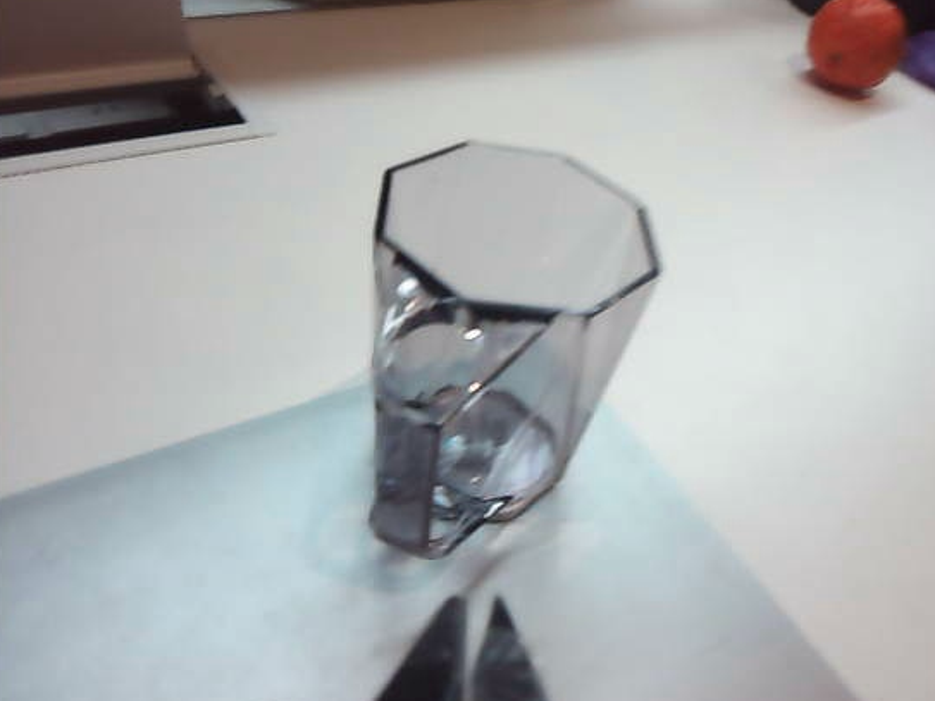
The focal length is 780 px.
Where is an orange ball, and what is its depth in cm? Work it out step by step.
Location: (856, 38)
Endpoints: (810, 25), (900, 60)
Apparent size = √((900 - 810)² + (60 - 25)²) = 97 px
Actual size ≈ 7.7 cm
Depth = focal length · actual size / apparent size = 780 · 7.7 / 97 = 61.9 cm
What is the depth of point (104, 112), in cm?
43.8
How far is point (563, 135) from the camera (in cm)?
51.6
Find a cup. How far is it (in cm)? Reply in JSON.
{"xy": [505, 331], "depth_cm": 19.1}
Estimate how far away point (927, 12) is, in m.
0.767
